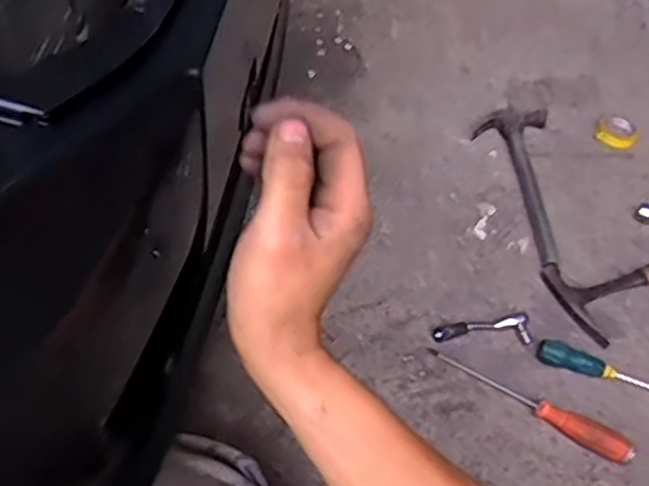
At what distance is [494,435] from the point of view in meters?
0.93

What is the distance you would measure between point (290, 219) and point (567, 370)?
739mm

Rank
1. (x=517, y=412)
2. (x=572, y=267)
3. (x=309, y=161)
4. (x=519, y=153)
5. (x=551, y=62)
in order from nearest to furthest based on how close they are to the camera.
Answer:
(x=309, y=161) < (x=517, y=412) < (x=572, y=267) < (x=519, y=153) < (x=551, y=62)

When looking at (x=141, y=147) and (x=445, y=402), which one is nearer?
(x=141, y=147)

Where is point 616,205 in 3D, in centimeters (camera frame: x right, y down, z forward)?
(44.1, -5.6, 119.2)

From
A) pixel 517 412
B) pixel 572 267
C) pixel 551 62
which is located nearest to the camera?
pixel 517 412

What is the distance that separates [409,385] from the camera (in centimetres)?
96.2

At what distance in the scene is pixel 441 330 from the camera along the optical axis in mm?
1001

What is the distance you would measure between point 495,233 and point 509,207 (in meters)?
0.05

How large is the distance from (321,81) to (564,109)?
0.41 meters

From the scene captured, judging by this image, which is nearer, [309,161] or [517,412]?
[309,161]

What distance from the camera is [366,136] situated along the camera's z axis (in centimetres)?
124.8

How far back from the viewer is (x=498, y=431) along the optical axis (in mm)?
928

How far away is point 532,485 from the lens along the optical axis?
35.30 inches

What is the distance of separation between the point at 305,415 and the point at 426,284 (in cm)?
70.8

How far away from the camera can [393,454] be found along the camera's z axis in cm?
38.1

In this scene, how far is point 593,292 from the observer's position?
1066 millimetres

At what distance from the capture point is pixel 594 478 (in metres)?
0.91

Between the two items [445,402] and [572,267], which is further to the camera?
[572,267]

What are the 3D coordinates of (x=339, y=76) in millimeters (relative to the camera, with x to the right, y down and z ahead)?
(22, -294, 1328)

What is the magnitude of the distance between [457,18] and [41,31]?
1.02 metres

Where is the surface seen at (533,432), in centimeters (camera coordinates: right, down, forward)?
(25.5, 23.6, 93.4)

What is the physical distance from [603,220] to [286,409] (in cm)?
90.6
